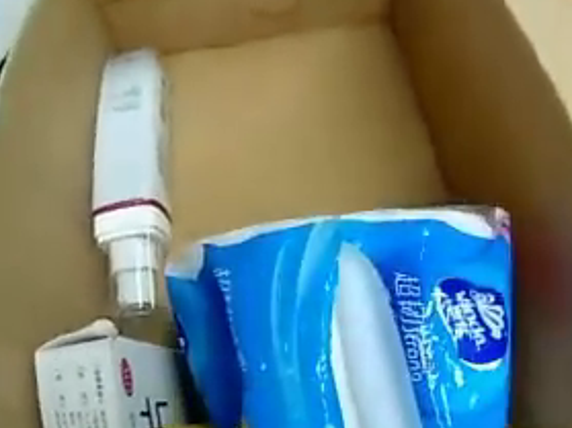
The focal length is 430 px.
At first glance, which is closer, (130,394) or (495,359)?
(495,359)

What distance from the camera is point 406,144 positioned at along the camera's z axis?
7.29 inches

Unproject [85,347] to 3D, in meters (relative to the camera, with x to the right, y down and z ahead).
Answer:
(-0.052, 0.033, 0.099)

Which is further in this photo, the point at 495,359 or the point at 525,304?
the point at 525,304

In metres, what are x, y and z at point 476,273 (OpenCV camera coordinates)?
(0.041, 0.013, 0.087)

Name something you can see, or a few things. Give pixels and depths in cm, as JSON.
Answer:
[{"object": "white bottle", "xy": [130, 185], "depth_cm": 15.5}, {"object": "small white carton", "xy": [105, 420], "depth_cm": 9.2}, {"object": "open shoe box", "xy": [300, 103], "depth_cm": 19.6}]

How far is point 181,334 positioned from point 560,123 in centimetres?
11.1

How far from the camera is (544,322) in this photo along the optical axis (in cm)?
10.7

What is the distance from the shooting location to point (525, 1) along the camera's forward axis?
0.380 feet

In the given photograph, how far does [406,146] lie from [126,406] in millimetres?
151

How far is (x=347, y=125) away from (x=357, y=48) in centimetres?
5.0

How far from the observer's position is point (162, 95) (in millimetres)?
186

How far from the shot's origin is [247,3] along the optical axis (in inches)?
7.39

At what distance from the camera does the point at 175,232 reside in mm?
174

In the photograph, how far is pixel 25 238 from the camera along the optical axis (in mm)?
111

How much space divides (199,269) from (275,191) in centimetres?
8.3

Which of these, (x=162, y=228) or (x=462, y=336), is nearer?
(x=462, y=336)

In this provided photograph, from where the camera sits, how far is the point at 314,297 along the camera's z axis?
0.277ft
